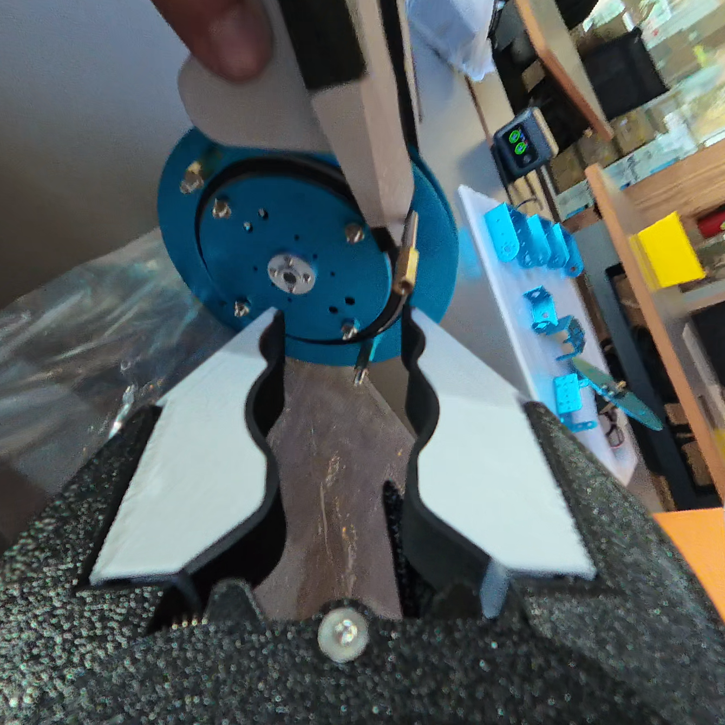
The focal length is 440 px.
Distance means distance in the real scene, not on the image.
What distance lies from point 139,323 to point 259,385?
0.11 meters

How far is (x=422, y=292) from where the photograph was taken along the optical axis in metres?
0.17

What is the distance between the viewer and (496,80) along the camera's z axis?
759 mm

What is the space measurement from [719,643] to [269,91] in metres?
0.14

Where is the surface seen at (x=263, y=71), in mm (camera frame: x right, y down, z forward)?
(-25, -74, 109)

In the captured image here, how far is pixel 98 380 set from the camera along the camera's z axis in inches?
6.44

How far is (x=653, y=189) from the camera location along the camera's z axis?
2275mm

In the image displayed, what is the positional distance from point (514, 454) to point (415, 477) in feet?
0.06

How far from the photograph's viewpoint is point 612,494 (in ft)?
0.25

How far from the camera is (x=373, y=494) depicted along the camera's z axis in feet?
0.81

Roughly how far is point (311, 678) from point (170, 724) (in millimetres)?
15

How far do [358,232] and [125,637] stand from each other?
13.0cm

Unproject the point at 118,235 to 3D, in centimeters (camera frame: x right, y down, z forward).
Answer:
(-10.8, -5.6, 18.7)

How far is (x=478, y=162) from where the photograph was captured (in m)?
0.56

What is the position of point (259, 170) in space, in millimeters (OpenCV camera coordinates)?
(-35, -66, 146)

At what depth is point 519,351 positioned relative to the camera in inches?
17.58

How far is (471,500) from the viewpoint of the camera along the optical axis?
0.07m
